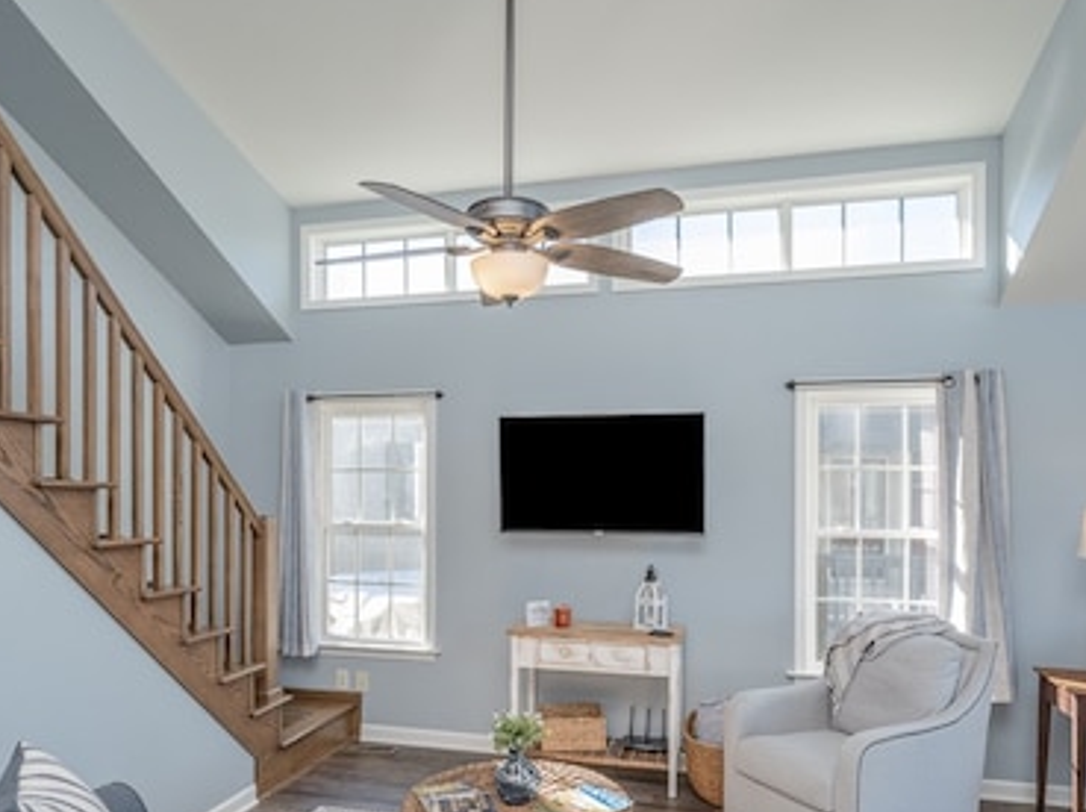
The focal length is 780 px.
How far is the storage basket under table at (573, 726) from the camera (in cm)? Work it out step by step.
Edges: (542, 731), (607, 731)
Physical size: about 34.8 cm
Size in the image = 607 - 542 = 65 px
Depth = focal length * physical size / size in the image = 780 * 34.8 / 65 = 417.6 cm
